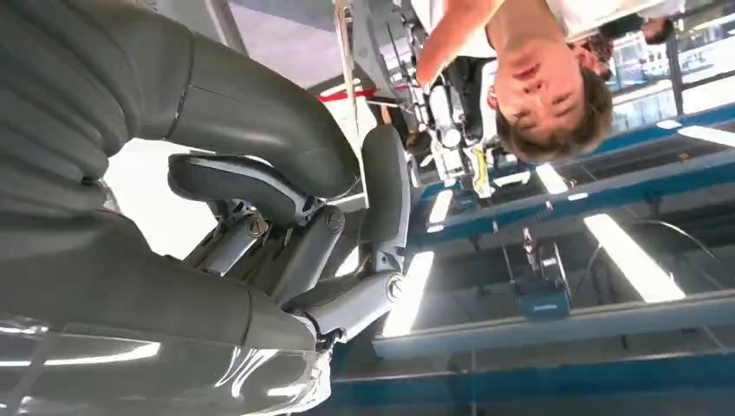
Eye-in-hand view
depth of the spot at (685, 301)
(A) 196 cm
(B) 120 cm
=> A
Of the spot at (544, 269) and the spot at (451, 355), which is a longer way from the camera?
(A) the spot at (451, 355)
(B) the spot at (544, 269)
=> A
More than 400 cm between the camera and the spot at (439, 355)?
(A) No
(B) Yes
=> A
Does the spot at (536, 255) lie beyond 100 cm of the camera?
(A) Yes
(B) No
=> A
